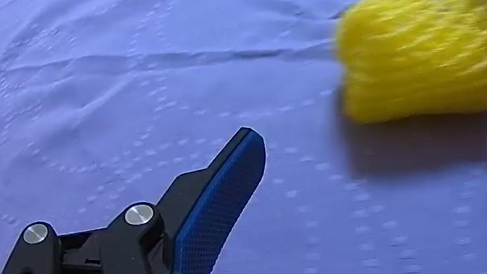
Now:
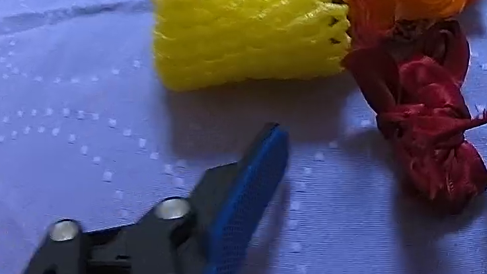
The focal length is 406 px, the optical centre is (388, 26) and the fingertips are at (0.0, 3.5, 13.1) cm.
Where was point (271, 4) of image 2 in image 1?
[453, 56]
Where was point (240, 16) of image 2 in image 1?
[430, 65]
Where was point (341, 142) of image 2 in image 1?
out of view
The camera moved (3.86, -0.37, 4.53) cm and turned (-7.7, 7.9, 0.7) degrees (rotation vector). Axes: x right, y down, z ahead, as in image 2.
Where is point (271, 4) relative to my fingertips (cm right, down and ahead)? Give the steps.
In image 1: (453, 56)
Lens distortion: small
Without the rotation = (453, 56) rotated by (7.7, -7.9, -0.7) degrees = (396, 1)
Disparity in x = 396 - 271 = 125 px
Pixels from centre = 396 - 388 = 8 px
Depth = (focal length * move right - pixels from centre * move ahead) / disparity = (406 * 3.86 - 8 * 4.53) / 125 = (1567.16 - 36.24) / 125 = 1530.92 / 125 = 12.2 cm
Right of the camera = (x - centre x) * depth / focal length = (271 - 388) * 12.2 / 406 = -3.5 cm
Down from the camera = (y - centre y) * depth / focal length = (4 - 26) * 12.2 / 406 = -0.7 cm
From the fingertips = (right, down, depth) - fingertips = (-3.5, -0.7, 12.2) - (0.0, 3.5, 13.1) = (-3.5, -4.2, -0.9) cm
Between the fingers? no
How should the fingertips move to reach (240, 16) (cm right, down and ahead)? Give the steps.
In image 1: (430, 65)
Lens distortion: small
Without the rotation = (430, 65) rotated by (7.7, -7.9, -0.7) degrees = (374, 10)
Disparity in x = 374 - 240 = 134 px
Pixels from centre = 374 - 388 = -14 px
Depth = (focal length * move right - pixels from centre * move ahead) / disparity = (406 * 3.86 - (-14) * 4.53) / 134 = (1567.16 - (-63.42)) / 134 = 1630.58 / 134 = 12.2 cm
Right of the camera: about -4.7 cm
Down from the camera: about -0.3 cm
From the fingertips = (right, down, depth) - fingertips = (-4.7, -0.3, 12.2) - (0.0, 3.5, 13.1) = (-4.7, -3.8, -0.9) cm
Between the fingers? no
